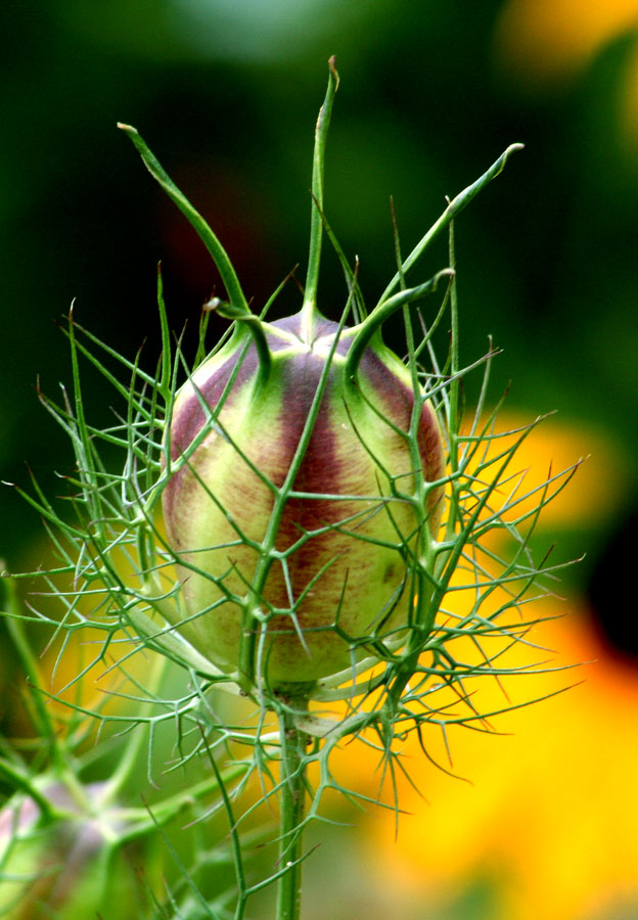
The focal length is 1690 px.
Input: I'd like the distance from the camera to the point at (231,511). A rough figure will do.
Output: 13 cm
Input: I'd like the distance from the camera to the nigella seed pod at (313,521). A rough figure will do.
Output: 13 cm
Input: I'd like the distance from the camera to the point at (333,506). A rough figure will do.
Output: 13 cm
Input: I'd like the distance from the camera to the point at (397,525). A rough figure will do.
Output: 13 cm
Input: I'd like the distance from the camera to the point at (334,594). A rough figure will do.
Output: 13 cm
